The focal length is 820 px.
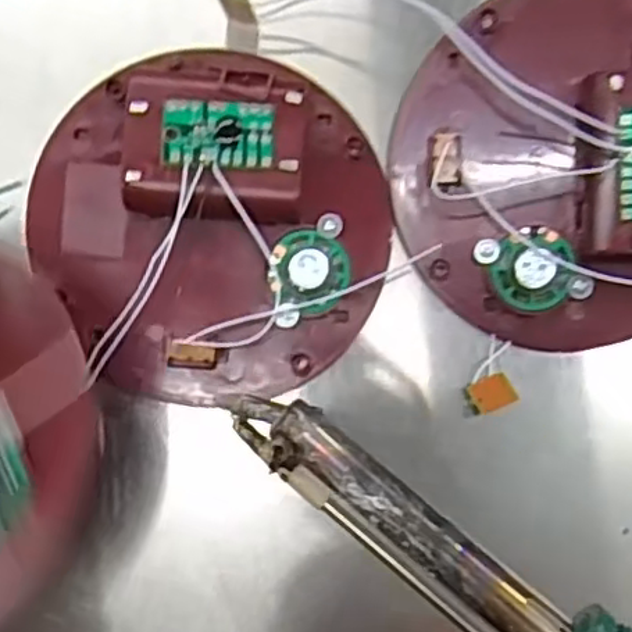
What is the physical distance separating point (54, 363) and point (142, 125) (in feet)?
0.301

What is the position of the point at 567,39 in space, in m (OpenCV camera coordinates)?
(0.085, -0.093, 0.279)

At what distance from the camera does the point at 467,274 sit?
0.288 metres

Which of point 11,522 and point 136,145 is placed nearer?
point 11,522

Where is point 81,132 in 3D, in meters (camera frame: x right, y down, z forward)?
(-0.081, -0.063, 0.295)

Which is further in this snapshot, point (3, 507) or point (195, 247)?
point (195, 247)

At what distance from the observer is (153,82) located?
281mm

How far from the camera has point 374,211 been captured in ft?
0.961

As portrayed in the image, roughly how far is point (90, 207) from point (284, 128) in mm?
73

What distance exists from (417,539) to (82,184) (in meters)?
0.179

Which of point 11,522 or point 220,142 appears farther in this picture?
point 220,142

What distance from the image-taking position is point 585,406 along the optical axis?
0.361 metres

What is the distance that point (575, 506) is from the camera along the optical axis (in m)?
0.347

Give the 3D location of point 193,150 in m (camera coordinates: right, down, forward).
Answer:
(-0.039, -0.053, 0.274)

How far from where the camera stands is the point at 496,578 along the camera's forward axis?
0.591 ft

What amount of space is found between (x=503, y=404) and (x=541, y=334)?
0.093ft

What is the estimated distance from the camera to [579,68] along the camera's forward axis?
0.917ft

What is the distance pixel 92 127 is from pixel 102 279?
0.053 m

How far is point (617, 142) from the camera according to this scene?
26.2cm

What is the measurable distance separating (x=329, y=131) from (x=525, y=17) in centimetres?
7.6

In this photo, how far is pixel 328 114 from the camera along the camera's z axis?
0.295 metres
